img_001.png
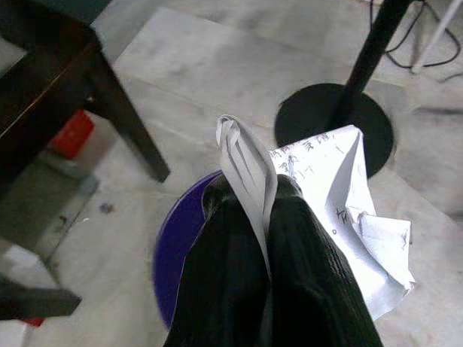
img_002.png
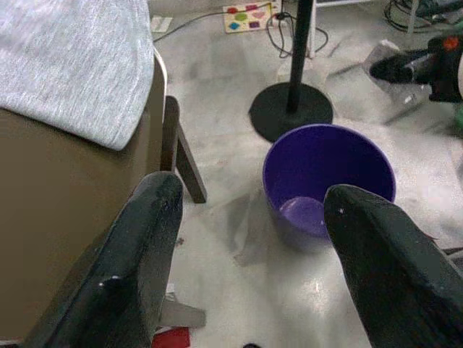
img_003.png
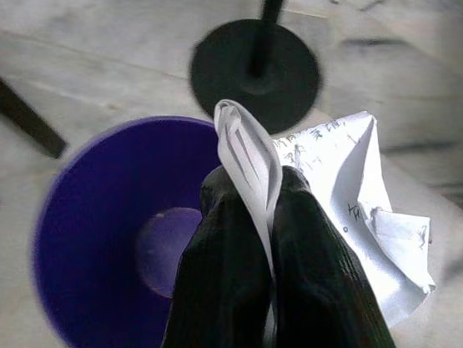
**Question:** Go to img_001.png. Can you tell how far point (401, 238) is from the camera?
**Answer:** 0.113 m

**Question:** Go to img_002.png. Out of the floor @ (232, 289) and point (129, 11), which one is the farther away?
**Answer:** The floor @ (232, 289)

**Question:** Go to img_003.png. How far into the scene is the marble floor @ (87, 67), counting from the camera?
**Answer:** 0.713 m

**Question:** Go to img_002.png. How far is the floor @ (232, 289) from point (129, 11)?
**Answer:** 0.691 m

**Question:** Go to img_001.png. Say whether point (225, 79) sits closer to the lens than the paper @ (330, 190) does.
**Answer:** No

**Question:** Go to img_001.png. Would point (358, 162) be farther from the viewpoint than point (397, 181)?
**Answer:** No

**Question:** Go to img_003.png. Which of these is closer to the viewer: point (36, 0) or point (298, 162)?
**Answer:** Point (298, 162)

